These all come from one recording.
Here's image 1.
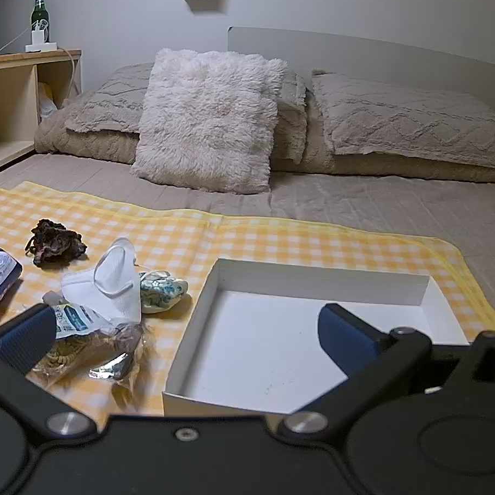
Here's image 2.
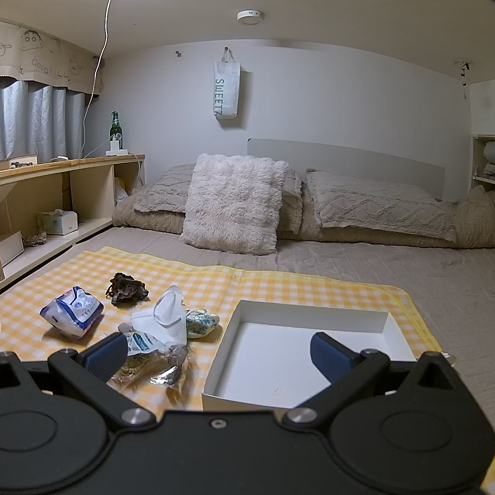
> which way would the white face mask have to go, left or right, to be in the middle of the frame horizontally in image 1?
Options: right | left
right
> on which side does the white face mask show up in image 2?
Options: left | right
left
